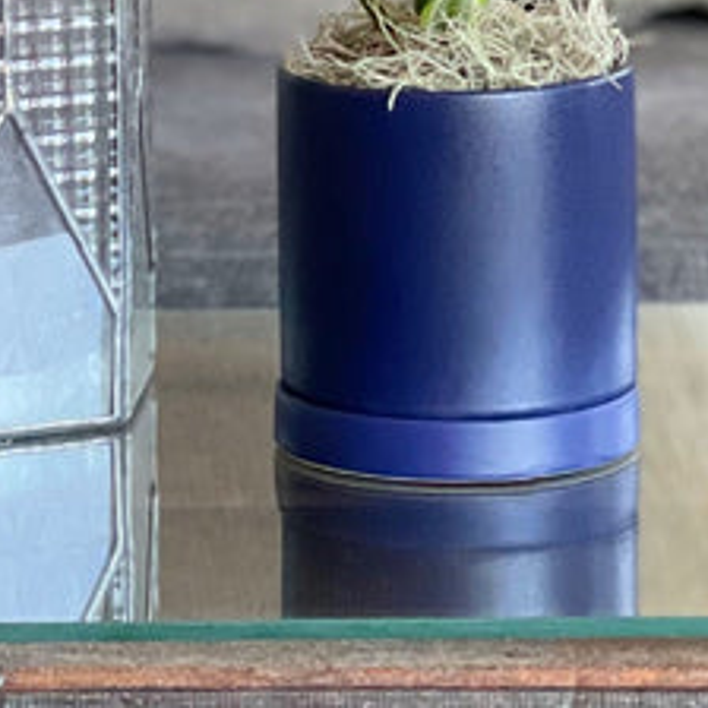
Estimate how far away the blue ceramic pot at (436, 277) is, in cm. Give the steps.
Edges: (457, 92), (457, 485)
True span ≈ 13.8 cm
Span in the image = 485 - 92 = 393 px
Focal length ≈ 6240 px
Distance = focal length · true span / span in the image = 6240 · 13.8 / 393 = 219.1 cm
